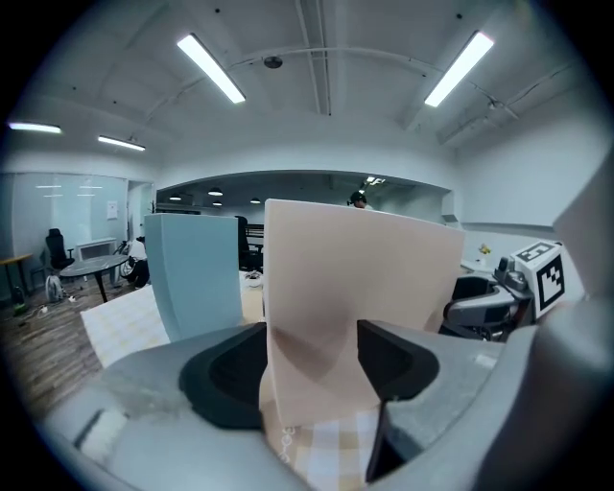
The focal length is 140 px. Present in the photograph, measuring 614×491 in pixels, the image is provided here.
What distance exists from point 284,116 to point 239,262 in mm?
2968

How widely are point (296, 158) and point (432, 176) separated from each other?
2611 mm

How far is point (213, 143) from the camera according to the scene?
2566 millimetres

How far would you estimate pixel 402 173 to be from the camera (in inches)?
87.55

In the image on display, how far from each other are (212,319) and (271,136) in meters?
3.300

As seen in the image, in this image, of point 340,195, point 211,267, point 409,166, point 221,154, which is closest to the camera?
point 211,267

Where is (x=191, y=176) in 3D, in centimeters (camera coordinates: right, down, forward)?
(-305.6, -186.8, 281.8)

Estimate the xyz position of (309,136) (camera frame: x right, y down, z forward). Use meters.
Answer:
(-0.052, -2.171, 2.348)

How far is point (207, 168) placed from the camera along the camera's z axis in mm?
2715

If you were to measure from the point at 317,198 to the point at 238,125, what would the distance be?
3.393 m

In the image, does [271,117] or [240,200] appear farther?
[240,200]

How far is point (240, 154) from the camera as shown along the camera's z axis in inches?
101.09

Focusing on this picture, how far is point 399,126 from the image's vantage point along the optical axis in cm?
204.6

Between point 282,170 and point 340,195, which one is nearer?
point 282,170

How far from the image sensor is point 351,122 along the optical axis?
7.161ft

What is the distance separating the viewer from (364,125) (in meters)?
2.161

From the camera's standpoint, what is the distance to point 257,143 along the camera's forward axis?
247.9cm

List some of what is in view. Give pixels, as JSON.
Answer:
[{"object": "blue box", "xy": [197, 279]}, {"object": "beige box", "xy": [355, 279]}]
